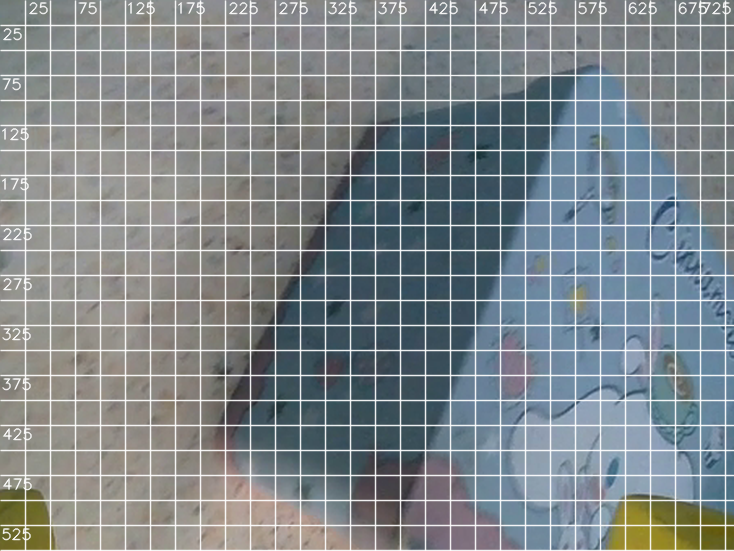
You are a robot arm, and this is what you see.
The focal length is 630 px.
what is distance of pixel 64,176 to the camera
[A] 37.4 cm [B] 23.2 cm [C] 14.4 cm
C
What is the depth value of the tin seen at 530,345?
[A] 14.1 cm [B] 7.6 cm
A
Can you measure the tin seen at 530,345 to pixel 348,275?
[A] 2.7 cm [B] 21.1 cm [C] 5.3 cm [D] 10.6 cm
C
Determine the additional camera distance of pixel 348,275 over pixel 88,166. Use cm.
2.3 cm
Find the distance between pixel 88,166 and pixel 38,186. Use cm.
1.3 cm
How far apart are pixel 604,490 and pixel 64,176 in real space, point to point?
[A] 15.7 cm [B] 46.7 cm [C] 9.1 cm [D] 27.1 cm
A
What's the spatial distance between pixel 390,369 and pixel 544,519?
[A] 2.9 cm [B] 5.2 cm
B
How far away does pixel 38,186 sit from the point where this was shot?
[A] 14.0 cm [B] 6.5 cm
A
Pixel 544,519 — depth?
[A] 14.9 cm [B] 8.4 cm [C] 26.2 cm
A
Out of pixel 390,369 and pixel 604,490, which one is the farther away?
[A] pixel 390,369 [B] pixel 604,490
B
